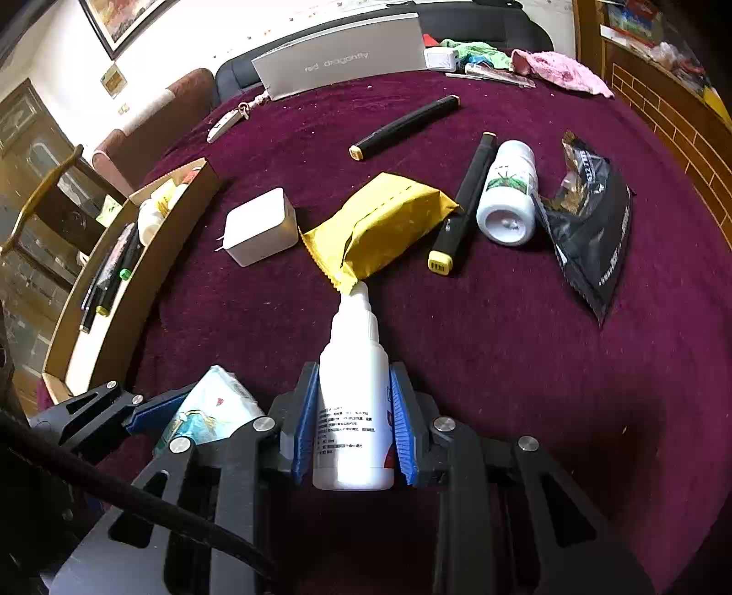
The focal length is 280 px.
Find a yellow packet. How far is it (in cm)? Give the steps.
Location: (392, 211)
Opposite edges: (319, 267), (427, 186)
Span in pixels = √((427 - 319)² + (267 - 186)²) = 135 px
Real span ≈ 7.5 cm
Depth = focal length × real span / span in pixels = 280 × 7.5 / 135 = 15.6 cm
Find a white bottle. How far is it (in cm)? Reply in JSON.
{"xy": [354, 455], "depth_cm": 8.7}
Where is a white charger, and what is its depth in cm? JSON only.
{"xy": [260, 228], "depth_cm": 17.8}
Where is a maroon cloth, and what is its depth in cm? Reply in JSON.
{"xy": [560, 381], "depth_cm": 10.2}
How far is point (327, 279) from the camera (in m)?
0.17
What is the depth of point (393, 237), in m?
0.15
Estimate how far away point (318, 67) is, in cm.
34.4
